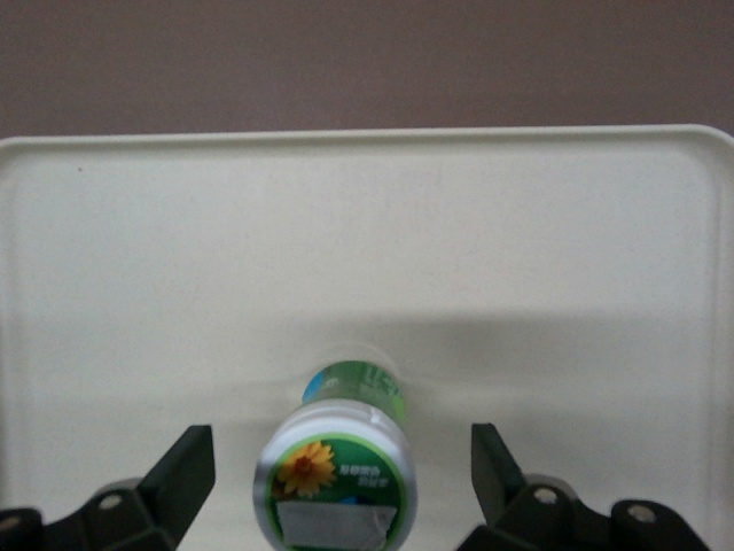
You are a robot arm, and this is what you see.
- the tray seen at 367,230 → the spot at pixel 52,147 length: 16.7cm.
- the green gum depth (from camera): 14.2cm.
